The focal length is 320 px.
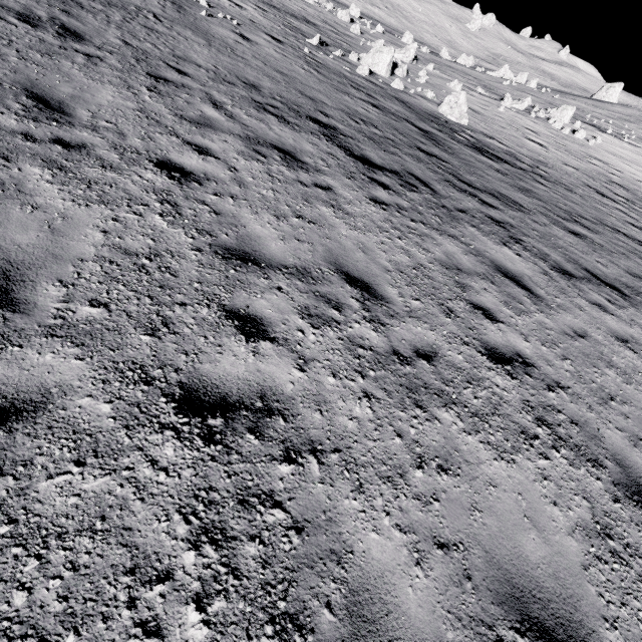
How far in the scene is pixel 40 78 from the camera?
5.54 metres

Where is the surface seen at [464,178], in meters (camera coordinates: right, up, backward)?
(4.82, 4.78, -10.74)

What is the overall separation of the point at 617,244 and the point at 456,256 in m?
9.73

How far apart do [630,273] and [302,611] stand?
13026mm

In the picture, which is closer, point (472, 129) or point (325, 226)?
point (325, 226)

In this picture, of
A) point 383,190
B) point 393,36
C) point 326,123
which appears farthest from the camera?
point 393,36

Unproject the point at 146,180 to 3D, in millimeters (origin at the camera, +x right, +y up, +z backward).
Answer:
(-2533, 2051, -4672)

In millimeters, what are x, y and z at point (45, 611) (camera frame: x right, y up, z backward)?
(-1519, -1602, -1771)

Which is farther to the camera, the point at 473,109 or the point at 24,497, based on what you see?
the point at 473,109

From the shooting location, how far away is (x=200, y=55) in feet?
31.3

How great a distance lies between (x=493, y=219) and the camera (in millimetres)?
8938

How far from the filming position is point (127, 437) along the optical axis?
8.04 ft

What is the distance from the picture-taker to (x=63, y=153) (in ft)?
14.5

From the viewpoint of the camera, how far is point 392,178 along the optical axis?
27.3 feet

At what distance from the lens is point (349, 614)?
2209 mm

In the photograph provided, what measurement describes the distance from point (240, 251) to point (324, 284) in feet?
4.02

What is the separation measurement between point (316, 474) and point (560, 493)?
282cm

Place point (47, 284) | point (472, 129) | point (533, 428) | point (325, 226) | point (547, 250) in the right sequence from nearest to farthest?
point (47, 284) → point (533, 428) → point (325, 226) → point (547, 250) → point (472, 129)

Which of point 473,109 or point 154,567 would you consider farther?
point 473,109

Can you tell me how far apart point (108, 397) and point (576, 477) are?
16.3 feet

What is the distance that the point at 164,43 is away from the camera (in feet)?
29.9

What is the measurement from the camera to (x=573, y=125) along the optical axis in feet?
90.4

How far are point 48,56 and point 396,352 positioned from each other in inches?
337
